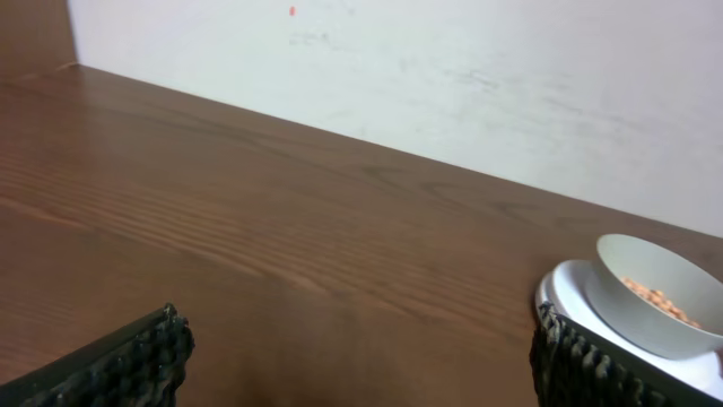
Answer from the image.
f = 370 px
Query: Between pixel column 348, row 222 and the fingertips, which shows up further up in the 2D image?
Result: pixel column 348, row 222
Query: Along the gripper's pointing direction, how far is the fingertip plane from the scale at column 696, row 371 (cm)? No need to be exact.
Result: 13cm
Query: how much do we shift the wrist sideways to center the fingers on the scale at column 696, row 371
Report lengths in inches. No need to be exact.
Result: 11in to the right
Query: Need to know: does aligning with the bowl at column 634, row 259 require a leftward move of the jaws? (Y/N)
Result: N
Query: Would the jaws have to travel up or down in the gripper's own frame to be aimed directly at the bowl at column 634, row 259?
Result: down
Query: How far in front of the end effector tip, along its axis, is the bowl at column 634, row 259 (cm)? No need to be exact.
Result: 23cm
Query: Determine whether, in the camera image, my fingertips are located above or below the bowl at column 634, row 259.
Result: below
